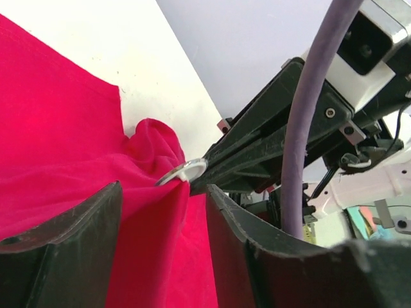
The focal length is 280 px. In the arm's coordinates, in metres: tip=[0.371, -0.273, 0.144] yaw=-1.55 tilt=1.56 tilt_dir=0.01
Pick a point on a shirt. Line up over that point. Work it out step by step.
Shirt: at (17, 147)
Spot straight below the gripper: (138, 198)
Offset right in the image: about -0.035 m
Offset up in the image: about 0.065 m
Image right, in the arm's axes = (cos(yaw), sin(yaw)) = (cos(-1.55), sin(-1.55)) = (0.021, -1.000)
Image up, in the arm's axes = (-sin(yaw), cos(yaw)) = (1.000, 0.021)
Move = offset right * image right + offset up * image up = -0.035 * (0.021, -1.000) + 0.065 * (1.000, 0.021) = (0.064, 0.036) m
New position = tip + move = (0.371, -0.273) + (0.064, 0.036) = (0.435, -0.237) m
Length of the move = sqrt(0.064^2 + 0.036^2) = 0.073 m
Lined up already (within 0.02 m)? 0.073 >= 0.02, so no
